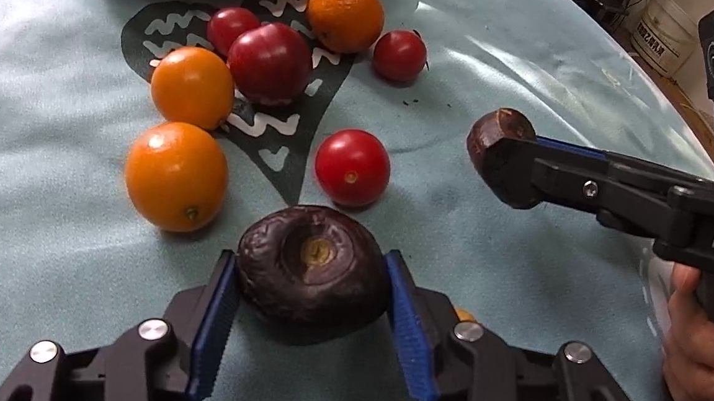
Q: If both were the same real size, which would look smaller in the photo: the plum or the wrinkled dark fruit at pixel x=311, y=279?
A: the plum
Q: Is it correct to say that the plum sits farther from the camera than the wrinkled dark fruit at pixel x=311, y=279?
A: yes
